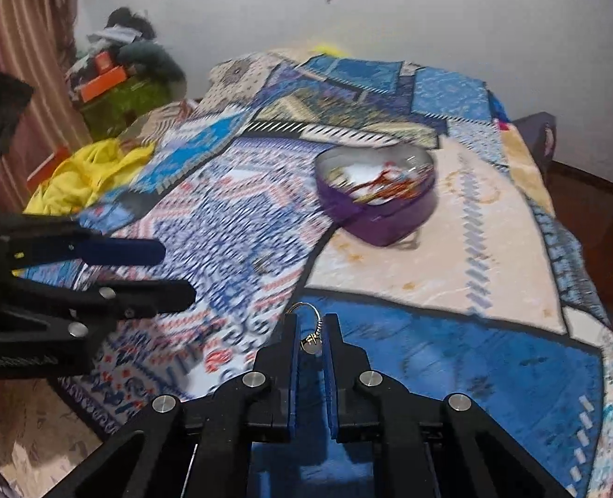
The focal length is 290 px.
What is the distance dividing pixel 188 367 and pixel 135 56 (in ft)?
5.803

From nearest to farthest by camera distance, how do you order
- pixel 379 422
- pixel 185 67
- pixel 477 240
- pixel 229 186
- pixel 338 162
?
pixel 379 422
pixel 477 240
pixel 338 162
pixel 229 186
pixel 185 67

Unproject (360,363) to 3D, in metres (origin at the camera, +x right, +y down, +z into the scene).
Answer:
(0.018, 0.037, 0.088)

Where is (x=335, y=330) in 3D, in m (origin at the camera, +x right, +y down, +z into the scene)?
(0.011, 0.031, 0.107)

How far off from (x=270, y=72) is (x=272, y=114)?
0.311 m

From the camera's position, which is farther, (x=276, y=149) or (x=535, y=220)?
(x=276, y=149)

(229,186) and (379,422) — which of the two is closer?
(379,422)

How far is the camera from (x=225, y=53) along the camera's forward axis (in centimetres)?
131.0

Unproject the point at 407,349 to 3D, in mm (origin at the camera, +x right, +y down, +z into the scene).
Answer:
(48, 47, 124)

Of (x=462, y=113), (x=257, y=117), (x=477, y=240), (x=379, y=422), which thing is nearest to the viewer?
(x=379, y=422)

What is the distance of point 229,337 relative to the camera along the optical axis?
15.1 centimetres

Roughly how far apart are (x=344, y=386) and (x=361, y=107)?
365mm

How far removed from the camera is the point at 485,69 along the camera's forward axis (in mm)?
988

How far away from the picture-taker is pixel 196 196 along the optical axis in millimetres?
266

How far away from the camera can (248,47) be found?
1.262 meters

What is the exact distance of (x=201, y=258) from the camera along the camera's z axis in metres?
0.203

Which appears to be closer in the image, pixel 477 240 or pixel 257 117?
pixel 477 240

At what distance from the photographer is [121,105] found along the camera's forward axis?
1200 mm

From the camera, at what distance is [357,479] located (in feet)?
0.282

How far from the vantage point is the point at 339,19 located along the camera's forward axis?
104.8cm

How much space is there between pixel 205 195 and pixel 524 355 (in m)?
0.284

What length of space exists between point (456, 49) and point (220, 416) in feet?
5.036

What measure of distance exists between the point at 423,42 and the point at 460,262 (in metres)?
1.383
